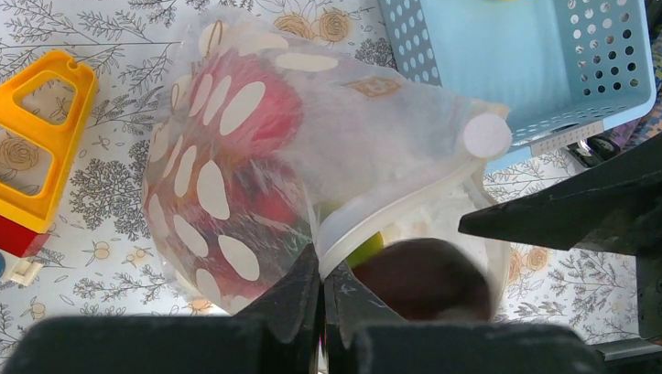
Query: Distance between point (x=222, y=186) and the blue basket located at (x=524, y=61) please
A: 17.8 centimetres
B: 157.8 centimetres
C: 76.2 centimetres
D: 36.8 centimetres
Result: D
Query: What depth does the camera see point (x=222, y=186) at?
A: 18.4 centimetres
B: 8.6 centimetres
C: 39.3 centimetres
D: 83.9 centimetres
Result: A
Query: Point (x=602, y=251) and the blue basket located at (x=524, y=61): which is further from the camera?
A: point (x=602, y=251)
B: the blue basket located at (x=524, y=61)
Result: B
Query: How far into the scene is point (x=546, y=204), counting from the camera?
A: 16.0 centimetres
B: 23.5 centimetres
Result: A
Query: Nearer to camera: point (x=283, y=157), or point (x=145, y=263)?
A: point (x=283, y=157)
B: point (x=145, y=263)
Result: A
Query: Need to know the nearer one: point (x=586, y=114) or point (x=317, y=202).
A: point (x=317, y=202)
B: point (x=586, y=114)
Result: A
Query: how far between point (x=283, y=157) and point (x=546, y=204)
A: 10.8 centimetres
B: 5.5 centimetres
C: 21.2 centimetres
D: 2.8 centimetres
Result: A
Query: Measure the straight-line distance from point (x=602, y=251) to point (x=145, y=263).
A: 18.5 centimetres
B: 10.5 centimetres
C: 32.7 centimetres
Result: C
